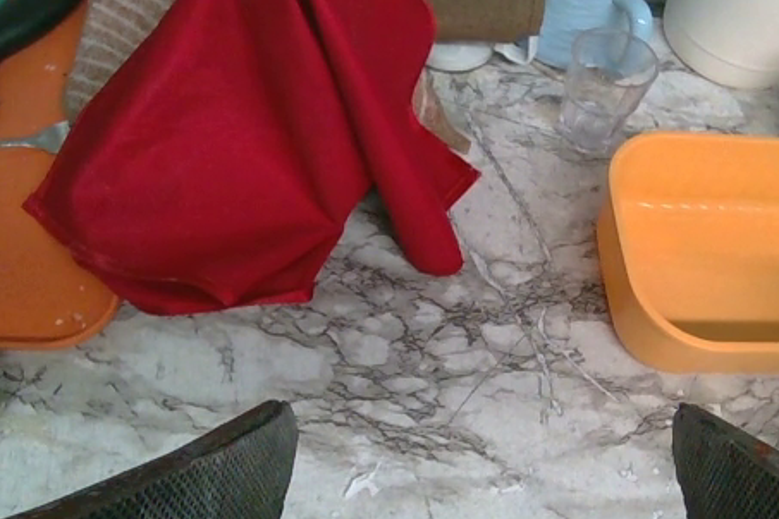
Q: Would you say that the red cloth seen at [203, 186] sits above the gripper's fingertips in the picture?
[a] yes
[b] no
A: [a]
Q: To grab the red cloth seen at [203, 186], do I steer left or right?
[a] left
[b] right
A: [a]
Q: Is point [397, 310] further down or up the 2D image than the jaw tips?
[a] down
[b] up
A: [b]
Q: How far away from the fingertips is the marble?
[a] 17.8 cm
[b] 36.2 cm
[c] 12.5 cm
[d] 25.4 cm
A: [d]
